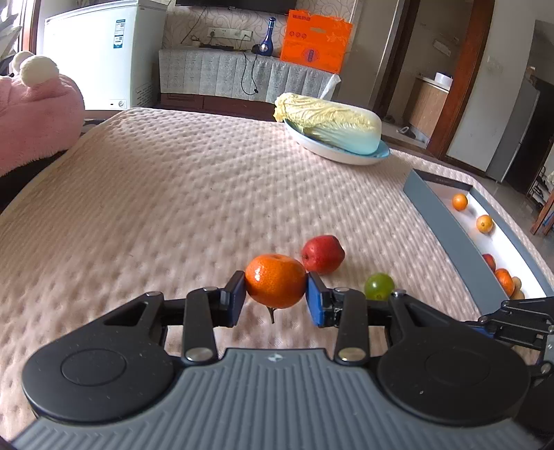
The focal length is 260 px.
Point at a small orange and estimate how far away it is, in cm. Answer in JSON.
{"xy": [276, 278], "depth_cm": 13.6}
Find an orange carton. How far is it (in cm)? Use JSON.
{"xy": [316, 41], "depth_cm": 134.9}
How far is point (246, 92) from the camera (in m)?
1.567
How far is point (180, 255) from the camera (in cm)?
20.3
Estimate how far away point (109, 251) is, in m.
0.184
